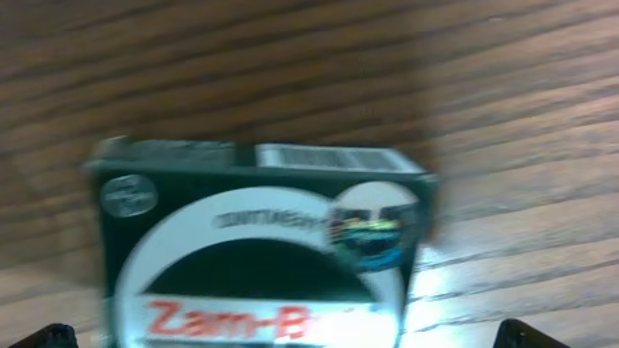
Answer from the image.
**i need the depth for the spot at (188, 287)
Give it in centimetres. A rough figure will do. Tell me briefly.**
8 cm or so.

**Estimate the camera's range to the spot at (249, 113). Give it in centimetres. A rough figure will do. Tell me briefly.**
Close to 10 cm.

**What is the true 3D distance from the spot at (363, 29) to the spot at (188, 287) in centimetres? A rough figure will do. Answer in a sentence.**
I get 6 cm.

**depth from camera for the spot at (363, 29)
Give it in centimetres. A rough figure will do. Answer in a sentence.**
It's roughly 10 cm from the lens.

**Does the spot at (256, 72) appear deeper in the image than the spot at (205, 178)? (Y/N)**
Y

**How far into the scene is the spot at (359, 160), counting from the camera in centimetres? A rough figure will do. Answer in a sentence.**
Its depth is about 9 cm.

